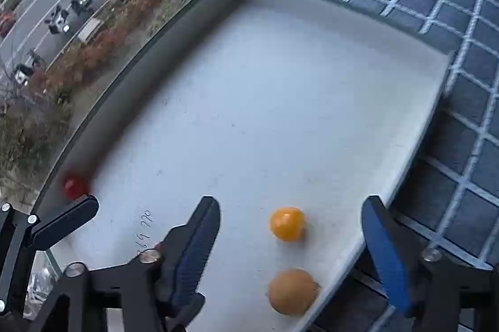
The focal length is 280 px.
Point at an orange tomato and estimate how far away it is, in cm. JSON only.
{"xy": [288, 222], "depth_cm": 14.3}
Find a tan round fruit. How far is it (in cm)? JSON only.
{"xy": [292, 292], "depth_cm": 12.3}
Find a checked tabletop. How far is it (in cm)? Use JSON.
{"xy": [497, 5], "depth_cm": 21.5}
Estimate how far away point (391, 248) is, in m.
0.08
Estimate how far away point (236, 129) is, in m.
0.19
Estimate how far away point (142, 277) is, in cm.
6.3
